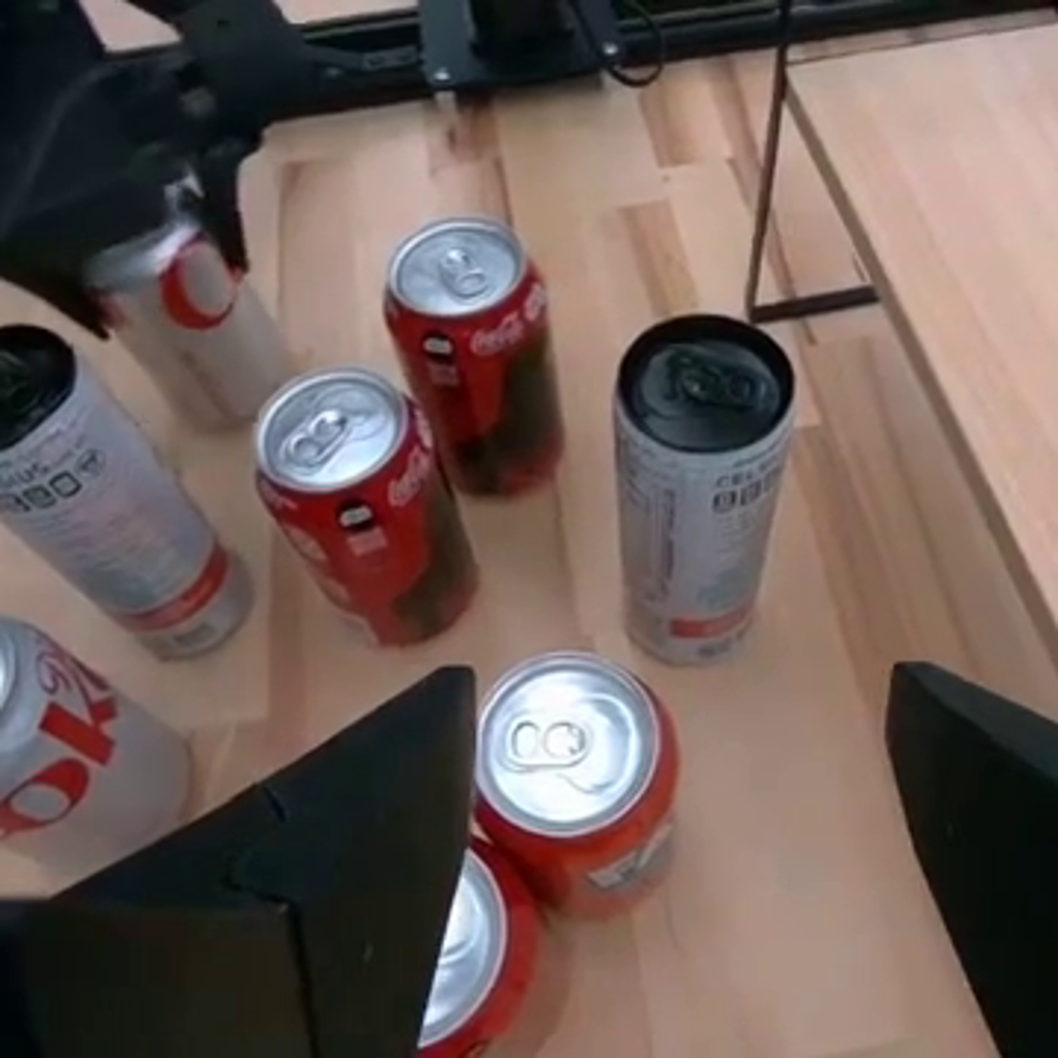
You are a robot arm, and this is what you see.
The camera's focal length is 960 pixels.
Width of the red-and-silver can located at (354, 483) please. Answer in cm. 5.9 centimeters
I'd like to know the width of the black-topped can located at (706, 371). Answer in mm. 52 millimeters
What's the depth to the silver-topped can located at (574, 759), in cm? 27.2 centimeters
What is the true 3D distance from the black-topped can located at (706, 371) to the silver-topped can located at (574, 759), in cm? 12.4 centimeters
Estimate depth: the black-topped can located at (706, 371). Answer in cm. 29.8 centimeters
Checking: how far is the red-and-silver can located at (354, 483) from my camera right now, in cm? 32.4 centimeters
